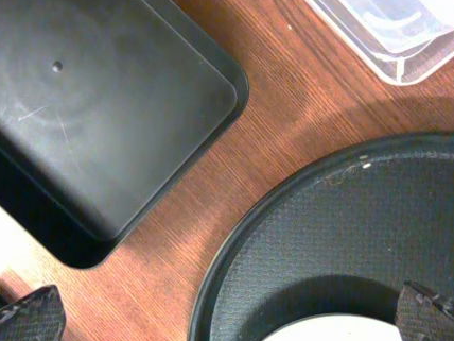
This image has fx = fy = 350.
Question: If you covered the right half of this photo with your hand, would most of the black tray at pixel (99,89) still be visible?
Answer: yes

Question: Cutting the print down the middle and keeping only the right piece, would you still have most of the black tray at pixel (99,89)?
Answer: no

